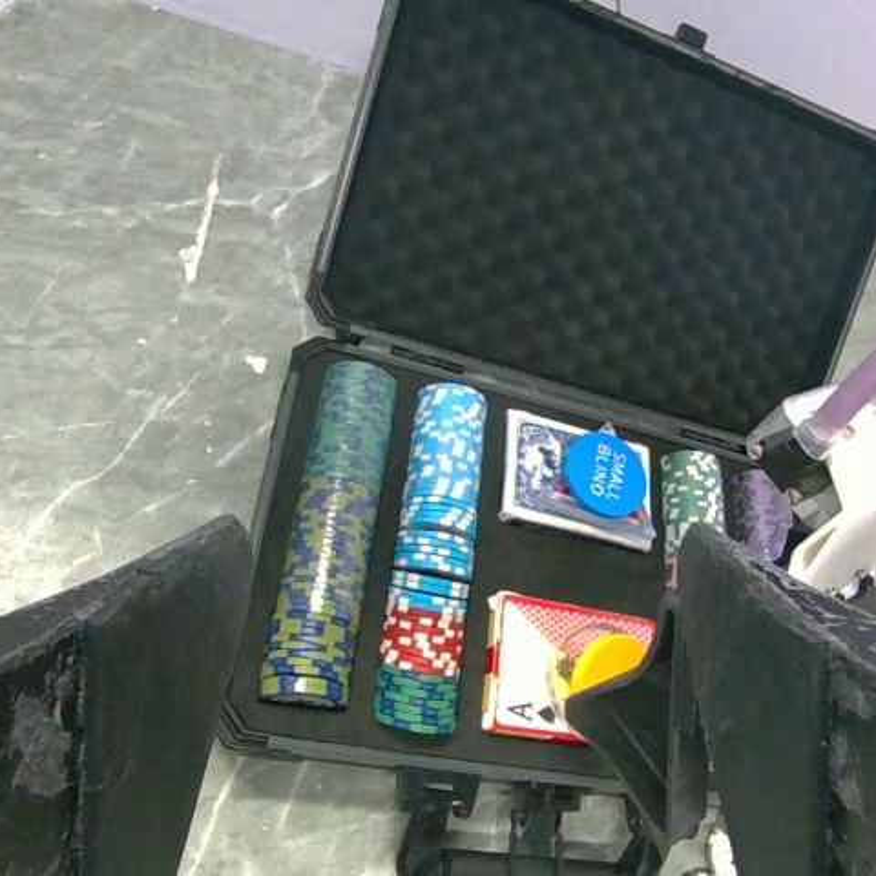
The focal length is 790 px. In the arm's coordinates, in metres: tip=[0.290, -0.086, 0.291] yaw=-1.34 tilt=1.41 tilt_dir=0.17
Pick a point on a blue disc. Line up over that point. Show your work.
Blue disc: pixel (606, 475)
Spot straight below the gripper: (270, 725)
Offset right in the image: about 0.155 m
Offset up in the image: about 0.138 m
Image right, in the arm's axes = (cos(yaw), sin(yaw)) = (cos(-1.34), sin(-1.34)) = (0.229, -0.973)
Image up, in the arm's axes = (-sin(yaw), cos(yaw)) = (0.973, 0.229)
Move = offset right * image right + offset up * image up = 0.155 * (0.229, -0.973) + 0.138 * (0.973, 0.229) = (0.170, -0.119) m
Target = tip + move = (0.290, -0.086) + (0.170, -0.119) = (0.460, -0.205) m
Distance to move = sqrt(0.170^2 + (-0.119)^2) = 0.208 m
Already lined up (within 0.02 m)? 0.208 >= 0.02, so no
